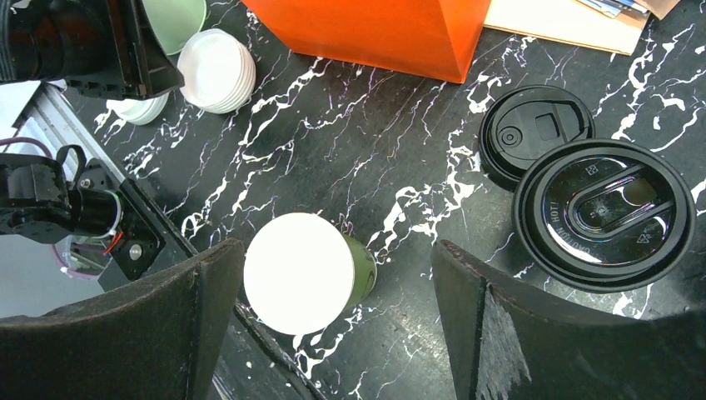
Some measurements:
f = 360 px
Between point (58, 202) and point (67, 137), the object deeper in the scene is point (67, 137).
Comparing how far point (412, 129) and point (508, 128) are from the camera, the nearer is point (508, 128).
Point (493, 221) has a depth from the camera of 32.5cm.
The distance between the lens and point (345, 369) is 35.0cm.
